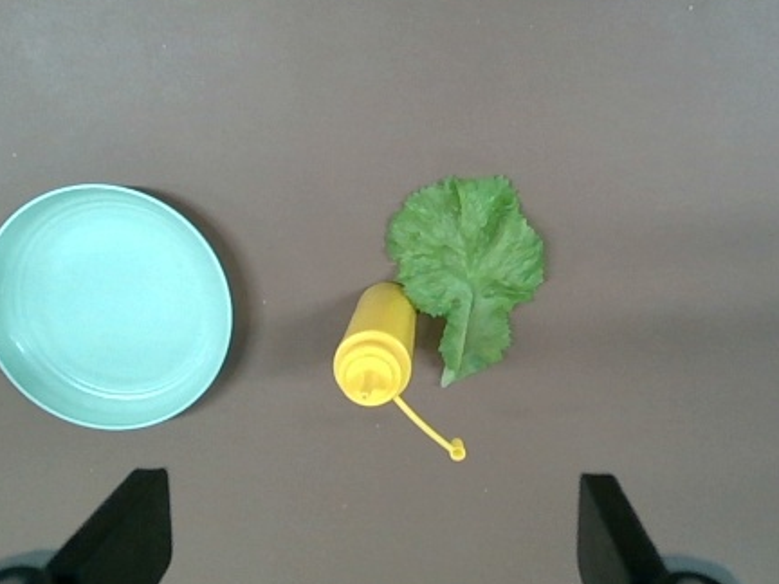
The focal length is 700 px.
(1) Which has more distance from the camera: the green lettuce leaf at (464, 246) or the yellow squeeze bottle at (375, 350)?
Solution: the green lettuce leaf
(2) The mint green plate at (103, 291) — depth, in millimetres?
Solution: 556 mm
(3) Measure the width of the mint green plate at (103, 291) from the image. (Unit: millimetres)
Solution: 197 mm
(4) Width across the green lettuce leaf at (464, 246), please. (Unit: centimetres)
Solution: 10.8 cm
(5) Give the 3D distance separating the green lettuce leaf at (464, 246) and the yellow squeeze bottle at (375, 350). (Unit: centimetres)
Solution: 15.0 cm
